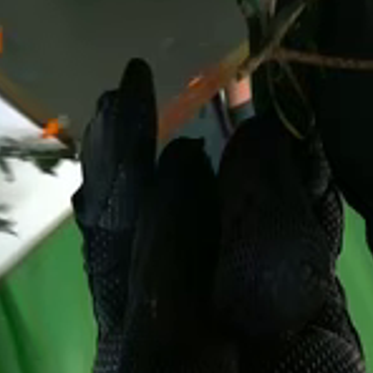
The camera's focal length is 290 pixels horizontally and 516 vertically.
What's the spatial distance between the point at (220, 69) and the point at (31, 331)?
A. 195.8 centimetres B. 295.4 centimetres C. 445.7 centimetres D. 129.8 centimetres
D. 129.8 centimetres
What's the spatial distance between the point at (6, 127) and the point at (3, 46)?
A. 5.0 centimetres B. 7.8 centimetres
A. 5.0 centimetres
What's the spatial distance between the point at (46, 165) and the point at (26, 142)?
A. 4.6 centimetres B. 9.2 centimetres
A. 4.6 centimetres
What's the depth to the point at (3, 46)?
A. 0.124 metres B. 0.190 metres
A. 0.124 metres
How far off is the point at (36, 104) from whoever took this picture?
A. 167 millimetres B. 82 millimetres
A. 167 millimetres
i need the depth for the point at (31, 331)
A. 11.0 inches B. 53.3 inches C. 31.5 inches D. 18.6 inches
B. 53.3 inches
